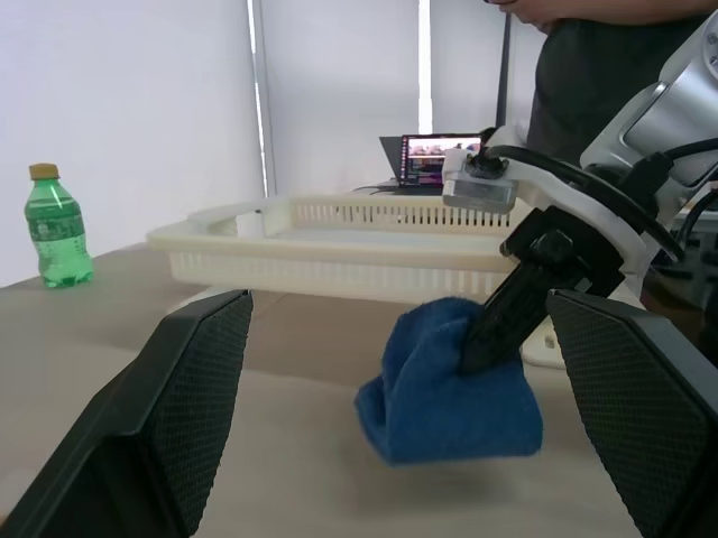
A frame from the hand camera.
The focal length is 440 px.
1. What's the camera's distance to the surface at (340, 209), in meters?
0.608 meters
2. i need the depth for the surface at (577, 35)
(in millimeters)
833 millimeters
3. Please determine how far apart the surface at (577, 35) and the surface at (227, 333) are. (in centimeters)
98.9 centimeters
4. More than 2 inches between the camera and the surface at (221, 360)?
Yes
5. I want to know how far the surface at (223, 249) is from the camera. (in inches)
15.6 inches
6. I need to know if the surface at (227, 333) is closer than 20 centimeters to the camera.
Yes
